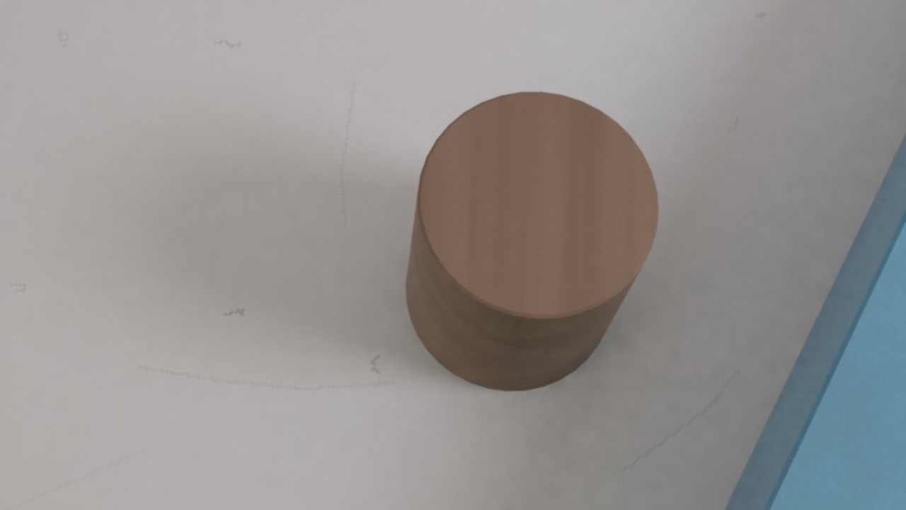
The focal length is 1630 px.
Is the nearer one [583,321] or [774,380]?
[583,321]

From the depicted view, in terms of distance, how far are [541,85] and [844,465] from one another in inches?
4.43

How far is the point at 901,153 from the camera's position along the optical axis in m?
0.34

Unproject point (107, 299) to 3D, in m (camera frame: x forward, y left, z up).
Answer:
(0.326, 0.069, -0.009)

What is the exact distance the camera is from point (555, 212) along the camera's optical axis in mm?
283

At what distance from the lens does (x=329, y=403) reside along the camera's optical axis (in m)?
0.32

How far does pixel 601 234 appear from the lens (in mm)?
283

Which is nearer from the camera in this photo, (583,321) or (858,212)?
(583,321)

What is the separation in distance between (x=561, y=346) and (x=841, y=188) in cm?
8.4

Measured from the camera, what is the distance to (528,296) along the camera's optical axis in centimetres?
27.8

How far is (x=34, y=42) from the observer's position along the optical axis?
1.126ft

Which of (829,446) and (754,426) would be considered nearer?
(829,446)

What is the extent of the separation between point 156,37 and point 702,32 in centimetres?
11.8

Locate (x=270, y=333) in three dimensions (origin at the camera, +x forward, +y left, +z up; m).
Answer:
(0.326, 0.036, -0.016)

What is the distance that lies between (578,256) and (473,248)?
0.060ft

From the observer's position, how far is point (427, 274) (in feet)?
0.95

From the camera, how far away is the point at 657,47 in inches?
13.89

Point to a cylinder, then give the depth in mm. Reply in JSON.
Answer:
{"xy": [526, 238], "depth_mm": 281}
